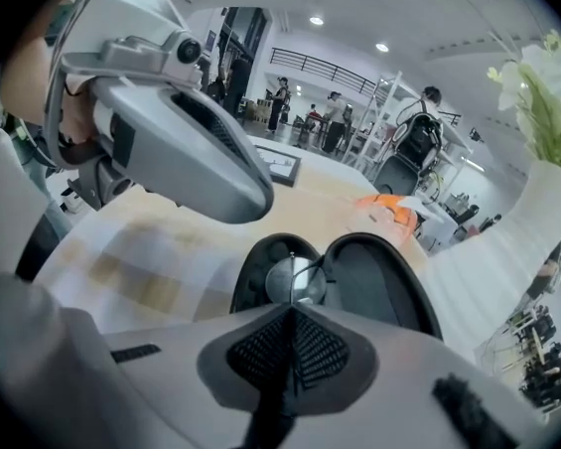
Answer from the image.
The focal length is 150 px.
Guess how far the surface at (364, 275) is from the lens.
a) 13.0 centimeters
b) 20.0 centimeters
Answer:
a) 13.0 centimeters
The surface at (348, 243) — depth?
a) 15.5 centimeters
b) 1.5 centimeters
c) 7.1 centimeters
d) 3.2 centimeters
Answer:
a) 15.5 centimeters
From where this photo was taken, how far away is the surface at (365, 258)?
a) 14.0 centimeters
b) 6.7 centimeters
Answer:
a) 14.0 centimeters
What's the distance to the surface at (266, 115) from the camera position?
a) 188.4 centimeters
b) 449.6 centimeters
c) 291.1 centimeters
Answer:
b) 449.6 centimeters
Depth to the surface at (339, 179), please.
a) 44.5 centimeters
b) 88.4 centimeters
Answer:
a) 44.5 centimeters
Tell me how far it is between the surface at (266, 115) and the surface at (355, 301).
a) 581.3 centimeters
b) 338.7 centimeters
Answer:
a) 581.3 centimeters
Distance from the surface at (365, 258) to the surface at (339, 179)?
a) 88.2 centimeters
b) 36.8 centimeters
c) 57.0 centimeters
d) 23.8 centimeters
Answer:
b) 36.8 centimeters
